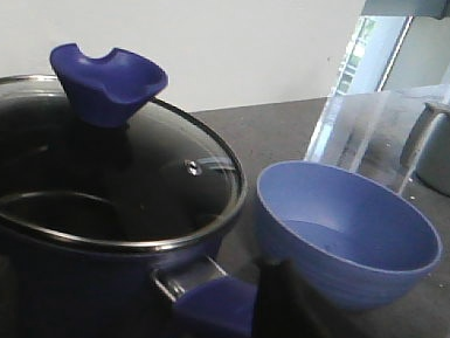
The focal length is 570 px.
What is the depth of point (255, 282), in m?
0.465
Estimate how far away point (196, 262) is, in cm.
26.5
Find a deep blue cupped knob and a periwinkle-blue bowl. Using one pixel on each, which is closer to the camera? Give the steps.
Deep blue cupped knob: at (108, 88), depth ≈ 27.5 cm
Periwinkle-blue bowl: at (352, 235), depth ≈ 52.2 cm
Compare the depths: 27.5 < 52.2
Answer: deep blue cupped knob
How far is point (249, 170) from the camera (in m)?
0.631
